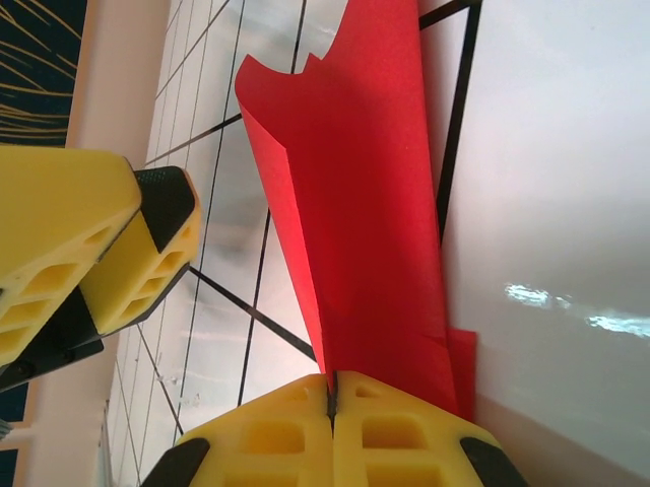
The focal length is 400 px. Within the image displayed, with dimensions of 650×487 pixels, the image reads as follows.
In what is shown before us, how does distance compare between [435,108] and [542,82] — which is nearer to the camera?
[542,82]

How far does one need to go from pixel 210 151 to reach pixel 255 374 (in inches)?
6.80

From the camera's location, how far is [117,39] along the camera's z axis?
611 millimetres

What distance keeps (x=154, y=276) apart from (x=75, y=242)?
0.164ft

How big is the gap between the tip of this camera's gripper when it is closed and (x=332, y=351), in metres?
0.015

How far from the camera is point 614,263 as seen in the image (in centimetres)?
6.2

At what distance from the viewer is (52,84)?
582mm

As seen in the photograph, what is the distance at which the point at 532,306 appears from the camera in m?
0.072

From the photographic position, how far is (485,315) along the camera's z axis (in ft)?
0.262

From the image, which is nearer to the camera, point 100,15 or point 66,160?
point 66,160

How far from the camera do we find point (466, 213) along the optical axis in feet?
0.286

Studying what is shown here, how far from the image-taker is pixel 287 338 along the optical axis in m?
0.150

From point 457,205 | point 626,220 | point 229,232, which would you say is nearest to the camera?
point 626,220

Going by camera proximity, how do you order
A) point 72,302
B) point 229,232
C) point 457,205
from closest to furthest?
point 457,205
point 72,302
point 229,232

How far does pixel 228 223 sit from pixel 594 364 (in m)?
0.194

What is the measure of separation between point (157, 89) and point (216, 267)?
1.570ft

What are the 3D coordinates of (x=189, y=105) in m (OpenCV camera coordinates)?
(-0.125, -0.132, 0.369)

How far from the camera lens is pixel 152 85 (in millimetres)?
635

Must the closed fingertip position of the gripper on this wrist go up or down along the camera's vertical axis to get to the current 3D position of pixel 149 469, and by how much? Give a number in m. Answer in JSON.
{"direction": "down", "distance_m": 0.146}

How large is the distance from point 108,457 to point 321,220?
602 millimetres

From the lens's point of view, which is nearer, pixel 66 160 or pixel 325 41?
pixel 66 160

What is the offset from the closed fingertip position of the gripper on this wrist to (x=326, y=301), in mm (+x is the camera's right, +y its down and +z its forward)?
(-2, -19, 20)

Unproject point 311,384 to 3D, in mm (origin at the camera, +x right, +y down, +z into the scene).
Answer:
(-3, 28, 83)

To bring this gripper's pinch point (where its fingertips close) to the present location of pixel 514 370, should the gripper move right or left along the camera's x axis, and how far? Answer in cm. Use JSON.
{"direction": "right", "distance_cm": 3.3}

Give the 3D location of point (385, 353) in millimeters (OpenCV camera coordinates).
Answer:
(15, 26, 97)

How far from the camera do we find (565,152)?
2.77 inches

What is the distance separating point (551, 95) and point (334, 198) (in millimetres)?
60
